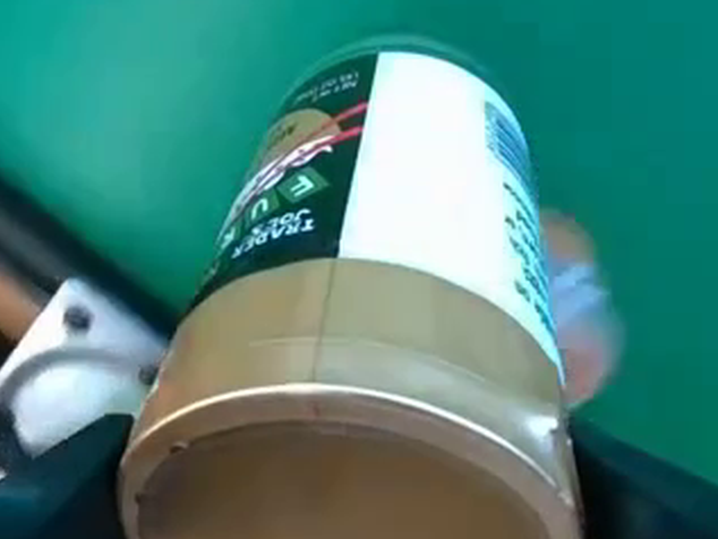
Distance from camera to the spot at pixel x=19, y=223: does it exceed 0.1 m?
Yes.

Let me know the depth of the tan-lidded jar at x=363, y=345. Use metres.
The camera is 0.076 m from the tan-lidded jar at x=363, y=345.

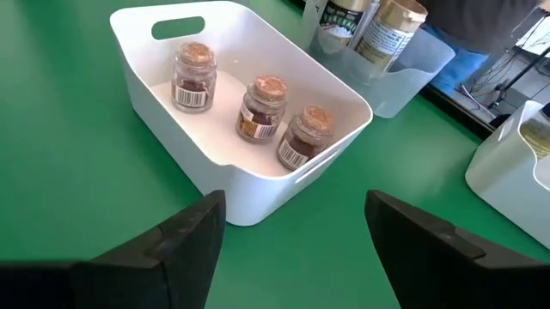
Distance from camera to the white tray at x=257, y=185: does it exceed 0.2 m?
No.

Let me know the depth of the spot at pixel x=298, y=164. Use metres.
The camera is 0.259 m from the spot at pixel x=298, y=164.

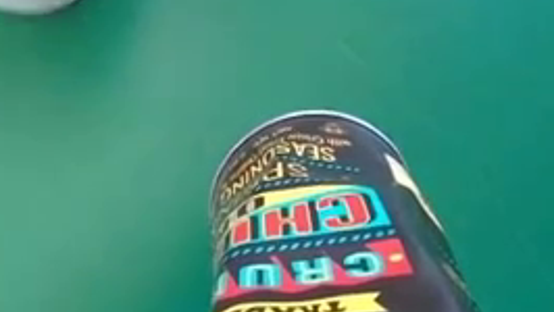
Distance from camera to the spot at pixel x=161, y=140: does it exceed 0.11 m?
Yes.

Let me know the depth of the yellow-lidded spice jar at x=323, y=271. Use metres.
The camera is 0.086 m from the yellow-lidded spice jar at x=323, y=271.

